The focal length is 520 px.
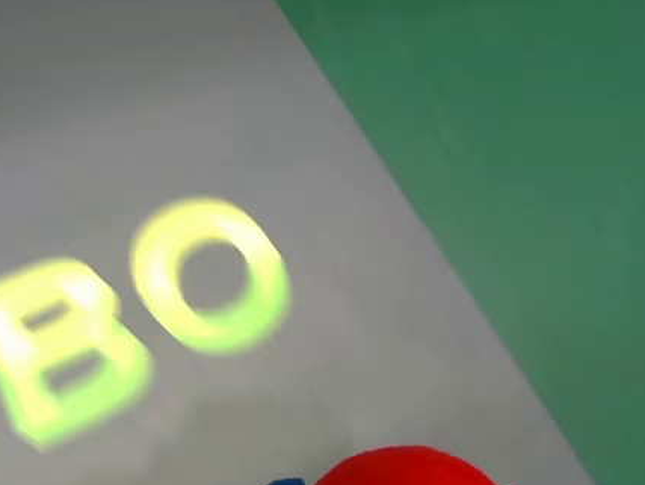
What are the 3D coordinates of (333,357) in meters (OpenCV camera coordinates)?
(0.003, 0.030, 0.135)

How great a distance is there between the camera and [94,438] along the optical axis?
0.121 meters

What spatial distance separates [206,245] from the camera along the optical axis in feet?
0.455

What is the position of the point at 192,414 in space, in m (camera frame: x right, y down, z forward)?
(-0.031, 0.041, 0.126)

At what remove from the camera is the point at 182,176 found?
143 millimetres

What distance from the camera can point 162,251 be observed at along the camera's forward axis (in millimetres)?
136

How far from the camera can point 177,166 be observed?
144 millimetres

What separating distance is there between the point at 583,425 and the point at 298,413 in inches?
3.02

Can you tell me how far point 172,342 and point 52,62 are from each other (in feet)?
0.283

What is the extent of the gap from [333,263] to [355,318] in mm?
16

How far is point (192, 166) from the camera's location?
0.475 feet

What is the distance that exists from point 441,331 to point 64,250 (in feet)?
0.329

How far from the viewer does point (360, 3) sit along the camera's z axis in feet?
0.559

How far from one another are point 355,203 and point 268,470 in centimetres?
7.3

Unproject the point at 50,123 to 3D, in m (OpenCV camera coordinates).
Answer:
(-0.073, -0.032, 0.143)

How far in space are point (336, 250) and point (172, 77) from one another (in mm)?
69

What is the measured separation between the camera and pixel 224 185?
5.69 inches

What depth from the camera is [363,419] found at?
5.16 inches
